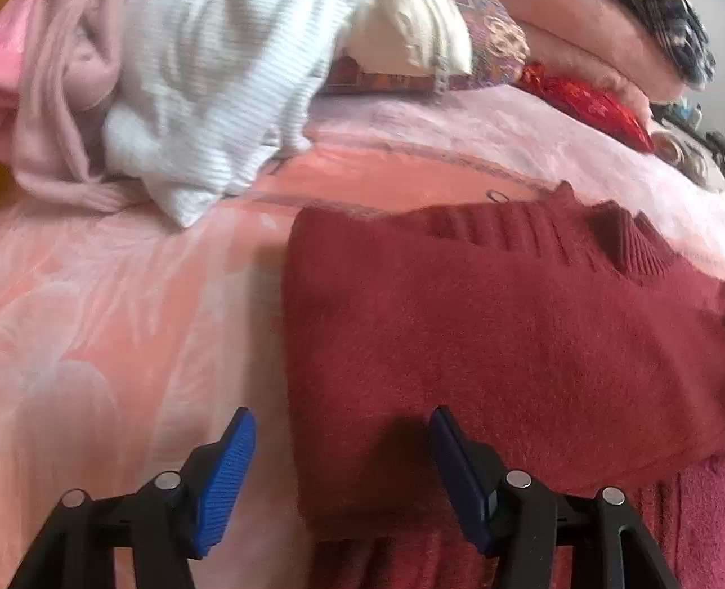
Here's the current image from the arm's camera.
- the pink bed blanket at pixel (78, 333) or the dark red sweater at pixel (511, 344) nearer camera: the dark red sweater
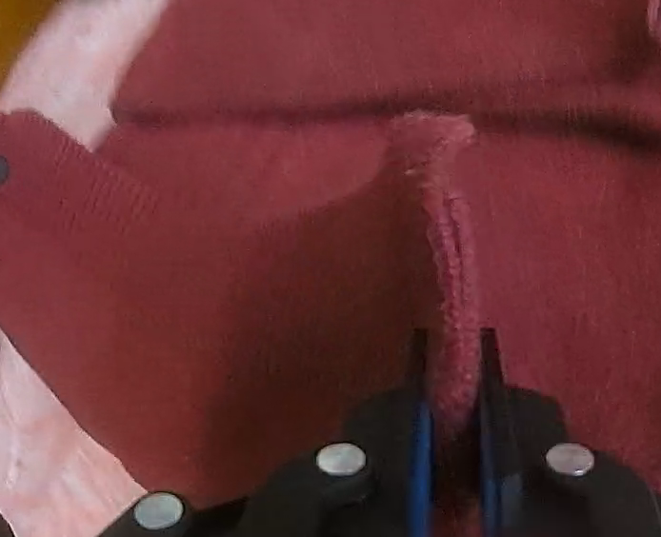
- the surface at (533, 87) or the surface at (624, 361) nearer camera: the surface at (624, 361)
